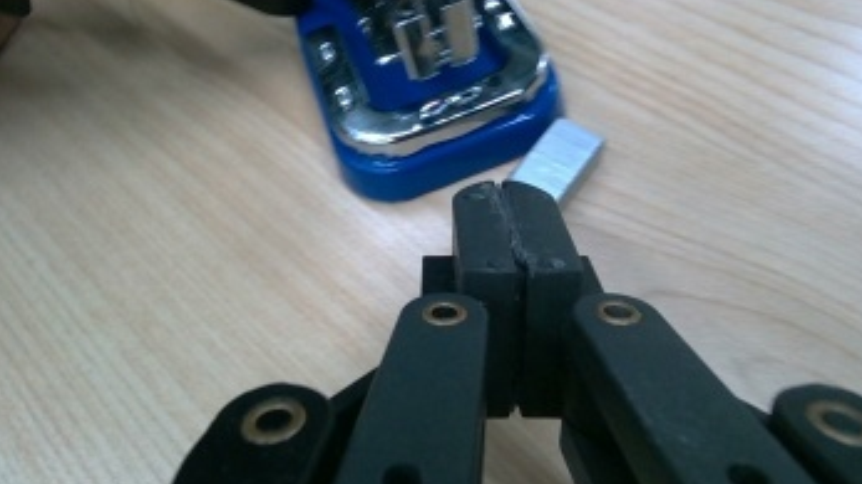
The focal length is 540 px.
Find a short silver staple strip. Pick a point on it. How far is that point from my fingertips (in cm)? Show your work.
Where the fingertips would meet: pixel (498, 232), depth ≈ 11.2 cm
Short silver staple strip: pixel (560, 162), depth ≈ 12.1 cm
Ahead = object depth − fingertip depth = 12.1 − 11.2 = 0.9 cm
Right of the fingertips ≈ 1.5 cm
Down from the fingertips ≈ -1.5 cm
Distance = √(ahead² + right² + down²) = √(0.9² + 1.5² + (-1.5)²) = 2.3 cm
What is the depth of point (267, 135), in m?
0.145
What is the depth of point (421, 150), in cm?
12.2
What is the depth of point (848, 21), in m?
0.142
